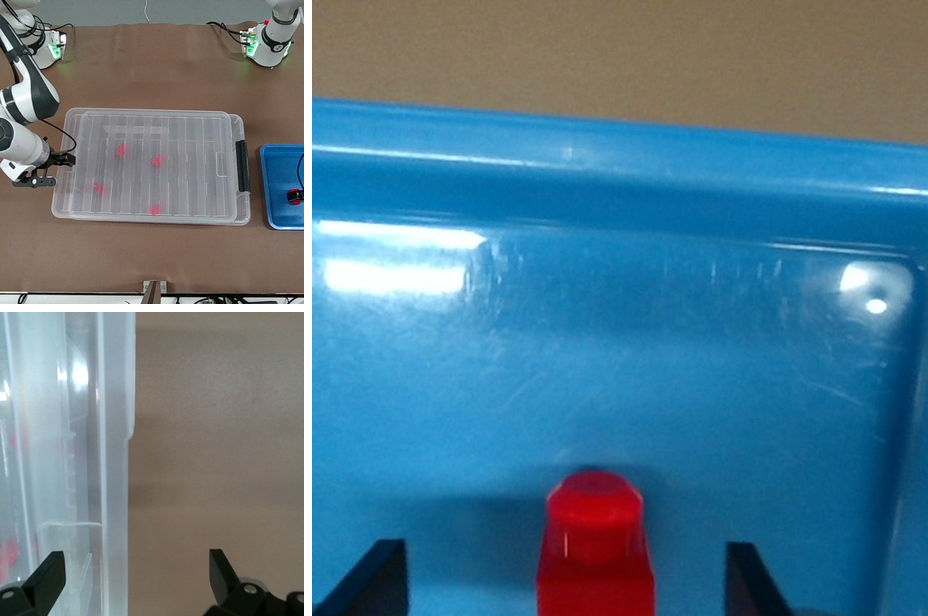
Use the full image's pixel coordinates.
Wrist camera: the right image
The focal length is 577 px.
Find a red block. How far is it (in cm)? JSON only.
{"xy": [599, 614], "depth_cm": 14.5}
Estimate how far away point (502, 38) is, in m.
0.157
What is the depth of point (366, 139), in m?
0.130
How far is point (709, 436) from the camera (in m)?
0.175
